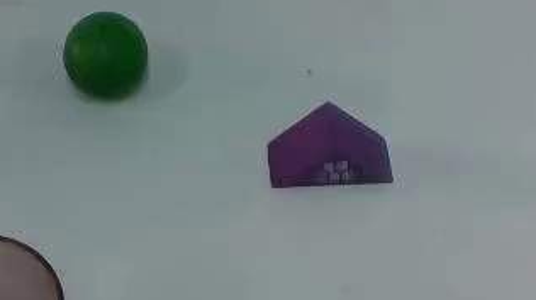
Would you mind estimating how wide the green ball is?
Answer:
4.4 centimetres
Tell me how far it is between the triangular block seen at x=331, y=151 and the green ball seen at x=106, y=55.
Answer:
12.7 centimetres
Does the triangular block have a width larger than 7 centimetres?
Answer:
no
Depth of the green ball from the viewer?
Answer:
52.3 centimetres
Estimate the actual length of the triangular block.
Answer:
5.8 centimetres
